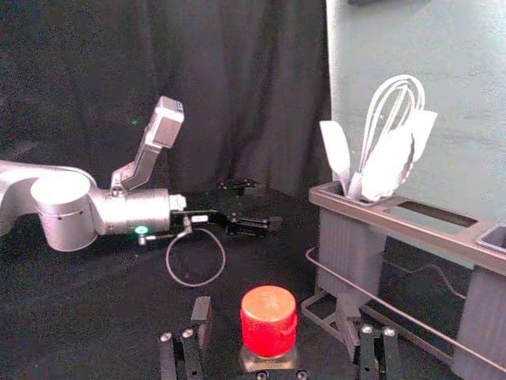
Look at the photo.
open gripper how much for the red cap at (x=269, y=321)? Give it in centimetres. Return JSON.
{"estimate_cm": 3.0}
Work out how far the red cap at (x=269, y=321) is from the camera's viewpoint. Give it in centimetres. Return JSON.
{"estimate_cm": 15.5}
